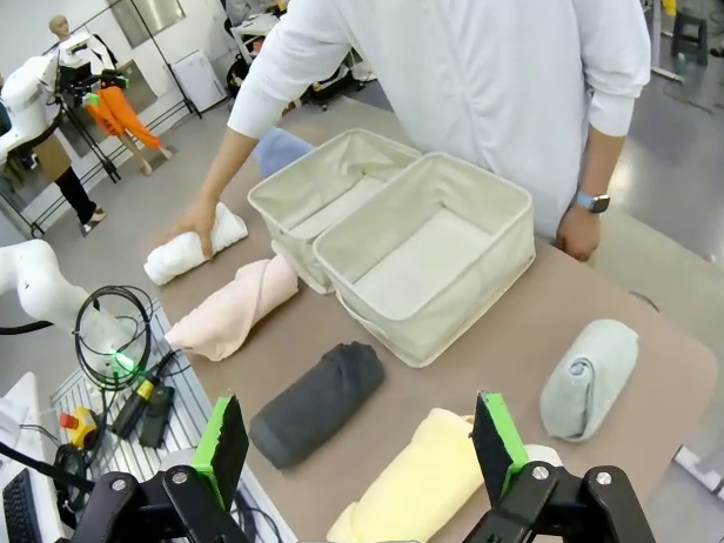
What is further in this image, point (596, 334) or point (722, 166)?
point (722, 166)

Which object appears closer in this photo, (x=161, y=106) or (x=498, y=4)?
(x=498, y=4)

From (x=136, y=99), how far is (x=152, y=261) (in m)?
3.636

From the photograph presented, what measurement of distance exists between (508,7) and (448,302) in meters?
0.390

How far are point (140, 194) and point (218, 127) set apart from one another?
3.016 ft

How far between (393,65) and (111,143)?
4051 millimetres

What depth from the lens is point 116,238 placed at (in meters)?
2.933

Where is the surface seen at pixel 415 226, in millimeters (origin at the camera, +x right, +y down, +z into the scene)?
(96, -82, 765)

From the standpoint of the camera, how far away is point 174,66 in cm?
346.7

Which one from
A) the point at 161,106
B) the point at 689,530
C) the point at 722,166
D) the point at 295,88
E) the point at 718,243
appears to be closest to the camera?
the point at 295,88

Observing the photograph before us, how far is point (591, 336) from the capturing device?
1.636ft

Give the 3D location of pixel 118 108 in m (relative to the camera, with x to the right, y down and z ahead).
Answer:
(-1.980, -1.332, 2.907)

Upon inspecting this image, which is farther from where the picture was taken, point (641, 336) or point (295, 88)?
point (295, 88)

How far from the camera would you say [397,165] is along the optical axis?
0.848 metres

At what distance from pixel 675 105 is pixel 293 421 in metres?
2.974

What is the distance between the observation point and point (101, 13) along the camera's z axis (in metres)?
2.951

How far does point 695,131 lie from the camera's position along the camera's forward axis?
1.935m

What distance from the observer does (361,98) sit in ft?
10.038

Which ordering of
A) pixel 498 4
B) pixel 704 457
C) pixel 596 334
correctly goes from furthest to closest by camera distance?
pixel 704 457, pixel 596 334, pixel 498 4

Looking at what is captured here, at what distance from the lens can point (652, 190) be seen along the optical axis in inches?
69.57

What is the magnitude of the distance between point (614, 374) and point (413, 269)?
370mm

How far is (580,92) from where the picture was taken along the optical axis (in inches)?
20.73

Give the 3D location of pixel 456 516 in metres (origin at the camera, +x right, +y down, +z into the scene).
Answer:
(0.117, 0.303, 0.461)
